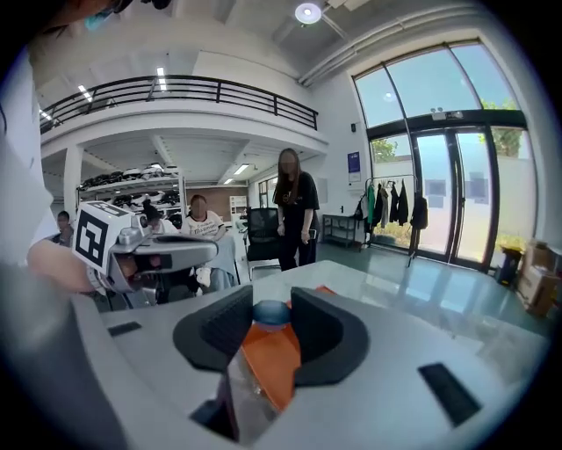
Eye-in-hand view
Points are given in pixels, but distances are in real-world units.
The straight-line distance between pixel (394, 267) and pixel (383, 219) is 0.88 m.
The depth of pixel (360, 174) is 2.45 m.
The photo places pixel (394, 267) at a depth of 1.67 m.
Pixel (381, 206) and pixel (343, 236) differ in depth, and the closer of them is pixel (381, 206).
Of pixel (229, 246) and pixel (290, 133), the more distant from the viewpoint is pixel (290, 133).
